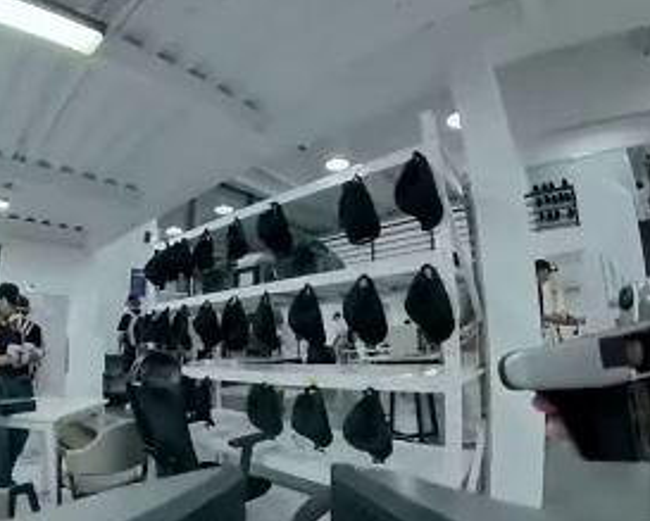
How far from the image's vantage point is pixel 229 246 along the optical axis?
5.856 feet

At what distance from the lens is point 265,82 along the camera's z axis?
2330 millimetres

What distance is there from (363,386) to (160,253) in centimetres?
158.6

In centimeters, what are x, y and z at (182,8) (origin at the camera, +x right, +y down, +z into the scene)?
(-72.7, -137.7, 164.3)

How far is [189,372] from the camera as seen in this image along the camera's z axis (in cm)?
190.4

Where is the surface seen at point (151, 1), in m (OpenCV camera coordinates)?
(-0.870, -1.393, 1.555)

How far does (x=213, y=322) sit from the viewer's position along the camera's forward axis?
181.6cm

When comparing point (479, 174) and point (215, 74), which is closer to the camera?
point (479, 174)

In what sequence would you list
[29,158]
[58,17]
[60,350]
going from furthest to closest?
[60,350] > [29,158] > [58,17]

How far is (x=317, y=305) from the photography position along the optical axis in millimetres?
1464

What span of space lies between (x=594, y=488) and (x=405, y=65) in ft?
8.499

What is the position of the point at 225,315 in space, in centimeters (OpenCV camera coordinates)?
(-49.2, 26.8, 170.4)

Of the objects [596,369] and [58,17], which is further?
[58,17]

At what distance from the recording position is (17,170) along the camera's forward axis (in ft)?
8.690

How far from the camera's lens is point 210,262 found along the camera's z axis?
1974 mm

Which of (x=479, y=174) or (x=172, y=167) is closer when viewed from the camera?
(x=479, y=174)

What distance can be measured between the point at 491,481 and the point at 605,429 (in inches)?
60.26

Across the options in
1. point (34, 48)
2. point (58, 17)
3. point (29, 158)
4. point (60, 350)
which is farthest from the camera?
point (60, 350)

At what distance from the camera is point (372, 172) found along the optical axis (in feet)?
4.707

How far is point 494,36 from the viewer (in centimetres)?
171.5

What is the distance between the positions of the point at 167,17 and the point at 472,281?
81.44 inches

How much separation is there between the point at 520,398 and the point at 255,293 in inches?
50.52

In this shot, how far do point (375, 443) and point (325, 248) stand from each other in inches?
37.19
